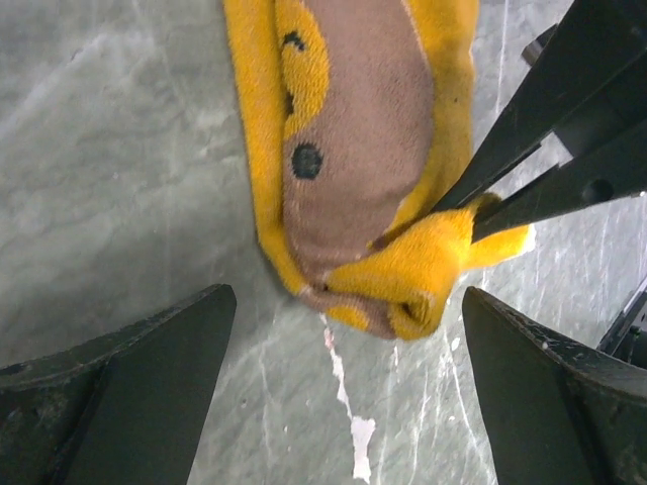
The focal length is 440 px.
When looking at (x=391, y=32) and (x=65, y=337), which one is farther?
(x=391, y=32)

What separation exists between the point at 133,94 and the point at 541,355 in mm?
130

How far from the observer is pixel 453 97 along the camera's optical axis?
192mm

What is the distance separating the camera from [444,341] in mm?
243

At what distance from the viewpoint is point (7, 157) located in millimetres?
117

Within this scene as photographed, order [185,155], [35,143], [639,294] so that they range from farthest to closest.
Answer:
[639,294]
[185,155]
[35,143]

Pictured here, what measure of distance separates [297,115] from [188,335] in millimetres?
76

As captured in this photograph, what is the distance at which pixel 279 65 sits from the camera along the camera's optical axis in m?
0.146

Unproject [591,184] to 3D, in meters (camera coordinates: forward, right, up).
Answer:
(0.131, 0.085, 0.018)

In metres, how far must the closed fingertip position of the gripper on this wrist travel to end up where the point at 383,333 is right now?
0.018

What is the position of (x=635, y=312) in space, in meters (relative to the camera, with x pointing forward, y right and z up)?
(0.469, 0.360, -0.081)

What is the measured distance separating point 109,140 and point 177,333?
0.060 metres

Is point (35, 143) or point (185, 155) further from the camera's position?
point (185, 155)

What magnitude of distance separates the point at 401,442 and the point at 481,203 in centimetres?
13.7

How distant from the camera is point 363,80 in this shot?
0.507 feet

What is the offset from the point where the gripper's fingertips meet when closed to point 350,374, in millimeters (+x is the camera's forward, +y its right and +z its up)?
(50, 5, -42)

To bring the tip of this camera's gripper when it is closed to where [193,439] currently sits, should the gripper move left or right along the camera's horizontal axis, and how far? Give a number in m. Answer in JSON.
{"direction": "left", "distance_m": 0.044}

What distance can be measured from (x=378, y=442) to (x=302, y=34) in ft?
0.610

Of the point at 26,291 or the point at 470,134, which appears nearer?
the point at 26,291

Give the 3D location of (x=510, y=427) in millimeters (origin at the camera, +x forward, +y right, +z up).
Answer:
(99, 44, -44)

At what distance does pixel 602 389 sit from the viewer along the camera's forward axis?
64 mm

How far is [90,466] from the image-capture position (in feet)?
0.258

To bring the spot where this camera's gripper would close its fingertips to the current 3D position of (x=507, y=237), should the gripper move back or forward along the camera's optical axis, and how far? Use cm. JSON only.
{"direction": "forward", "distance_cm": 4.9}

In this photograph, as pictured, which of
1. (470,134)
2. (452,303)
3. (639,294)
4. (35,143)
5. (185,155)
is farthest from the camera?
(639,294)

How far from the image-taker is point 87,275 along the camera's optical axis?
130 millimetres

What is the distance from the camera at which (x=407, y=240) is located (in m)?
0.151

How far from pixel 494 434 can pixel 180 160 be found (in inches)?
4.87
